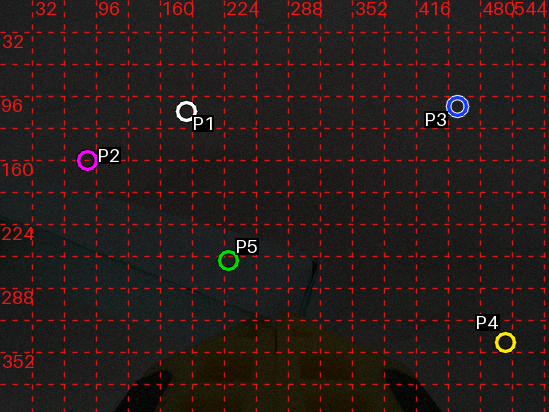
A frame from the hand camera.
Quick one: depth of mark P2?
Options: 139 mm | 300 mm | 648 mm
300 mm
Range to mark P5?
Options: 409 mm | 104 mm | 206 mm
104 mm
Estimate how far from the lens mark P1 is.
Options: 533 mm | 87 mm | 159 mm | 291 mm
291 mm
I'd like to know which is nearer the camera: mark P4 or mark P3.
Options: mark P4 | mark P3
mark P4
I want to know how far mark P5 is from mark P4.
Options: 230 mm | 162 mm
162 mm
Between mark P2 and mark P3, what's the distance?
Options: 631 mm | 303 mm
303 mm
